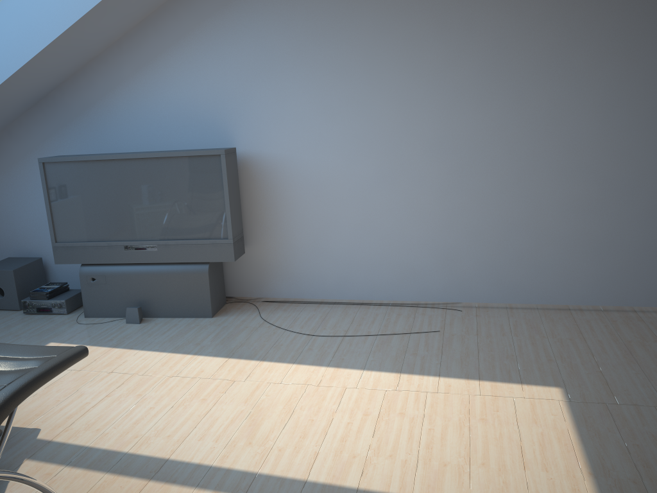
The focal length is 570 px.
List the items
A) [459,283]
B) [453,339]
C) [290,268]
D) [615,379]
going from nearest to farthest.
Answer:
[615,379], [453,339], [459,283], [290,268]

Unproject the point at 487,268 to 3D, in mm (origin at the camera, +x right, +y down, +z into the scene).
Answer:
(1346, 187, 4803)

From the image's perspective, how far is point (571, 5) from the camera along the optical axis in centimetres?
422

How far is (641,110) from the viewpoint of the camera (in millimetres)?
4269

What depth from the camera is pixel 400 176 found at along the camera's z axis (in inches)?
189

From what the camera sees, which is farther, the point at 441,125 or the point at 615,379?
the point at 441,125

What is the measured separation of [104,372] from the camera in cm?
399

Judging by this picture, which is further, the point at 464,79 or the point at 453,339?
the point at 464,79

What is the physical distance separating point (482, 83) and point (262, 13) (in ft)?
6.27

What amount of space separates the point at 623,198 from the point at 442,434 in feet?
8.57

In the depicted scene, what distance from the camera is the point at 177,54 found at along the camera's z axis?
500 centimetres

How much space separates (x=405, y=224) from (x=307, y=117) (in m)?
1.24

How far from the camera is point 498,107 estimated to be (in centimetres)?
449

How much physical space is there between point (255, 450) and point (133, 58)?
375cm

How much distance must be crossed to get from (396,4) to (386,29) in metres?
0.20

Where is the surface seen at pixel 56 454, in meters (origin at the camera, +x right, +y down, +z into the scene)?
(-1.44, 1.10, 3.01)

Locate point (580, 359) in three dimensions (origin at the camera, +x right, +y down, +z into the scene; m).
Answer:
(1.68, 0.75, 3.79)

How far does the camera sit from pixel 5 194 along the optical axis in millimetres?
5753

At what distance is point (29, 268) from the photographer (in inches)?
220

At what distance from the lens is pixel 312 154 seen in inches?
194

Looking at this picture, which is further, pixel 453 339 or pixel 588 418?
pixel 453 339

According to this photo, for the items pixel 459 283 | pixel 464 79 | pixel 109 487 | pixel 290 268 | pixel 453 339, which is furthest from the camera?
pixel 290 268

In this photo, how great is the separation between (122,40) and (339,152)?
2208 mm
